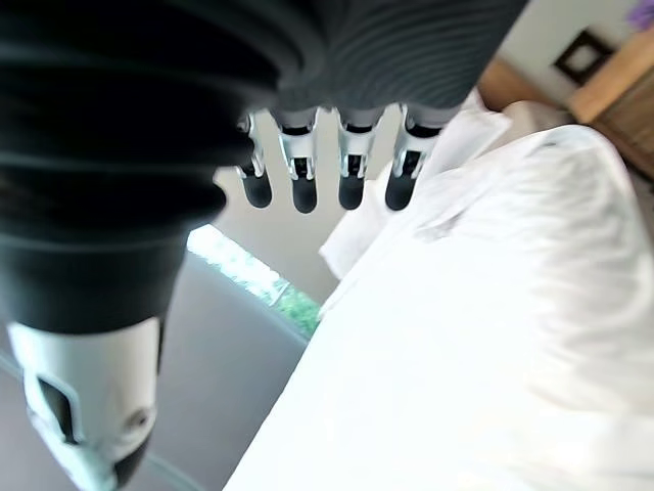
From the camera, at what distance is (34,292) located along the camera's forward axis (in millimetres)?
59

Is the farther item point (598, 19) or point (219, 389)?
point (219, 389)

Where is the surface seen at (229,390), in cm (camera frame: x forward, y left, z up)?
(135.4, 34.4, -53.8)

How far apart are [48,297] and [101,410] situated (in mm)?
29

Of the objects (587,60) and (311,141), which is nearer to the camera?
(311,141)

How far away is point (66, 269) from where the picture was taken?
5.8 centimetres

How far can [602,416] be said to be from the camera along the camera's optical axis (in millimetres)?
191

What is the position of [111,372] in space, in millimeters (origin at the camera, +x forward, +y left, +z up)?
(70, 43, -24)

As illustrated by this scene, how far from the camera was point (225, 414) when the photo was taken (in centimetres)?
132.4

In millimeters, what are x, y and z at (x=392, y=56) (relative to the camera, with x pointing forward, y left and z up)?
(71, -18, 45)

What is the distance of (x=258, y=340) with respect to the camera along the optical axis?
4.755ft

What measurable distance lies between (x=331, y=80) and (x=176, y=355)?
142.3 centimetres

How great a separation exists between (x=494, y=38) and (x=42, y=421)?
13.0cm

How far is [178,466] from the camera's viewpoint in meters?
1.218

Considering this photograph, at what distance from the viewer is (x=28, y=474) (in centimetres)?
98.5

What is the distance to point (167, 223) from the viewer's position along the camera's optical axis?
2.44 inches

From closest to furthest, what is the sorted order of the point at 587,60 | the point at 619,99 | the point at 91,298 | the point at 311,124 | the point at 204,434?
the point at 91,298, the point at 311,124, the point at 619,99, the point at 587,60, the point at 204,434

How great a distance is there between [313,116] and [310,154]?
3.5cm

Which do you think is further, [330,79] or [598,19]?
[598,19]

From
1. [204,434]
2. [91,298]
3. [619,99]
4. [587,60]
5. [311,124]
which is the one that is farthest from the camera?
[204,434]

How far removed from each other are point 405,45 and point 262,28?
33 millimetres

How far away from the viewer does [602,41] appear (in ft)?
2.830

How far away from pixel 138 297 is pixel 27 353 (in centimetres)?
2.5
